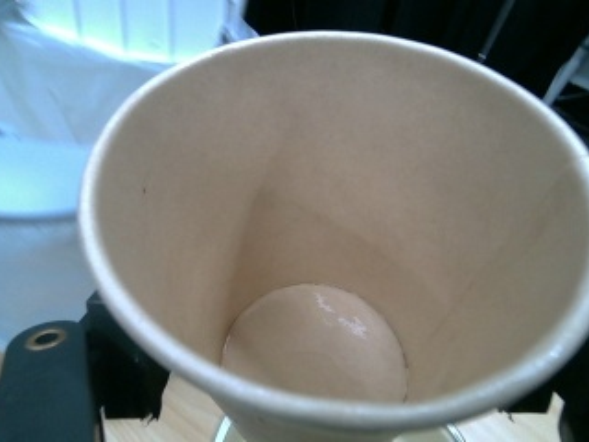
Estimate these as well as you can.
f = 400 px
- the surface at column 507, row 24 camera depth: 1.832 m
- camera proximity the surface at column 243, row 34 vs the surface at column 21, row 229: the surface at column 21, row 229
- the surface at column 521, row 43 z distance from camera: 1.843 m
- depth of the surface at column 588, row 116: 1.836 m
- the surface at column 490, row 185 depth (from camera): 0.089 m
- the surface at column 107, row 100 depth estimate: 0.292 m
